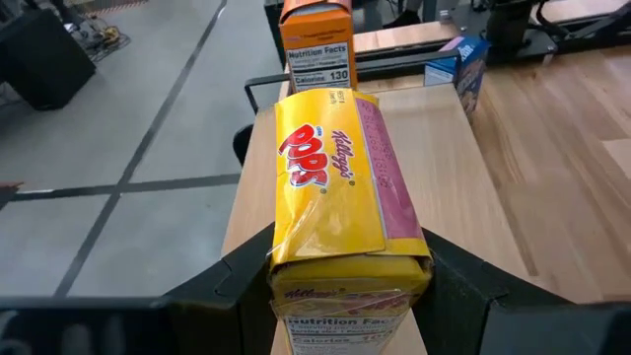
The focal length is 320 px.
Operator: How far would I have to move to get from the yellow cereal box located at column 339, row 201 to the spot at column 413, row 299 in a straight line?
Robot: roughly 0.034m
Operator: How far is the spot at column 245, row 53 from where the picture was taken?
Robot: Estimated at 2.688m.
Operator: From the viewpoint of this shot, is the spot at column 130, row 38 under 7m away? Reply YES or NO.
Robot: YES
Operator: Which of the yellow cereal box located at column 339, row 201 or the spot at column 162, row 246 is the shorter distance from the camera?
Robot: The yellow cereal box located at column 339, row 201 is closer to the camera.
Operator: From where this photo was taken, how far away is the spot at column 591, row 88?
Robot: The camera is 0.466m from the spot at column 591, row 88.
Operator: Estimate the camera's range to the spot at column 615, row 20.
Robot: The depth is 0.491m.
